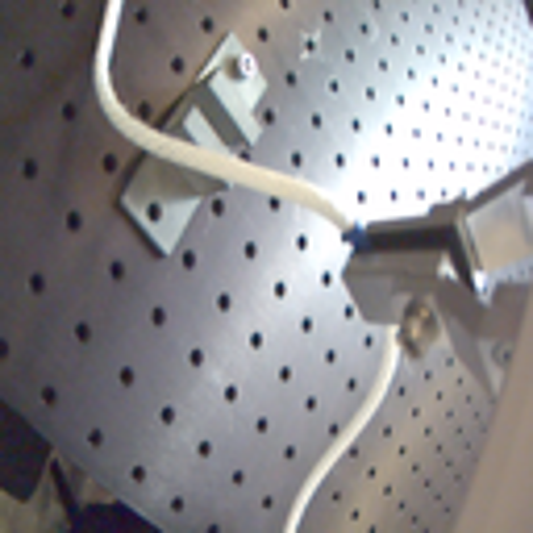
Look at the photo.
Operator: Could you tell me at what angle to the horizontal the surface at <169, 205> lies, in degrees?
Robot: 2 deg
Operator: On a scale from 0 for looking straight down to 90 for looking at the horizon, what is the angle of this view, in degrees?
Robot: 37 deg
